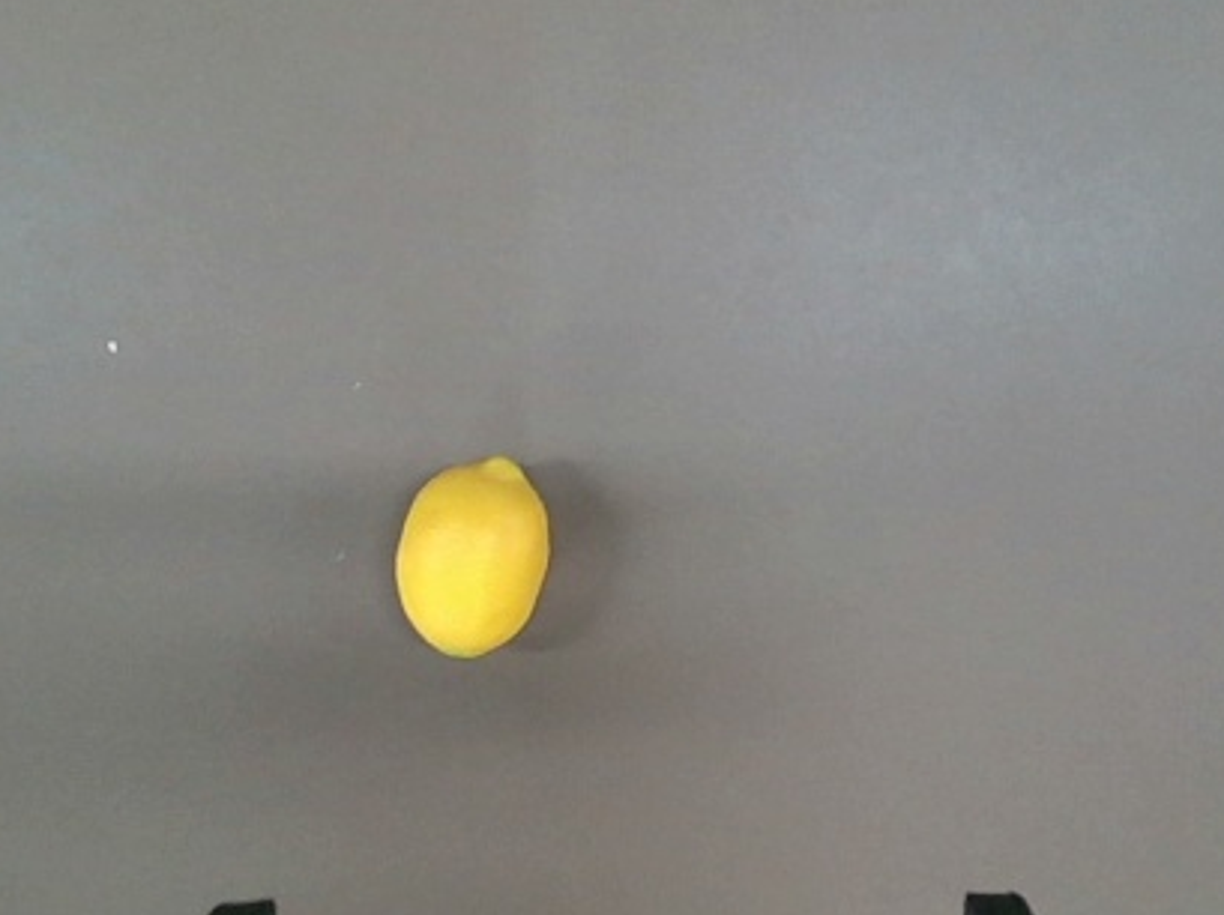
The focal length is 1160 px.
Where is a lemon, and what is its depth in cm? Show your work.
Location: (474, 542)
Endpoints: (472, 464), (472, 656)
Size in pixels = 656 − 464 = 192 px
True size ≈ 8.4 cm
Distance = focal length × true size / size in pixels = 1160 × 8.4 / 192 = 50.8 cm
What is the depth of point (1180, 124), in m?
0.508
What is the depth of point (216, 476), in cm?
55.1
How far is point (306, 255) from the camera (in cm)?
53.4
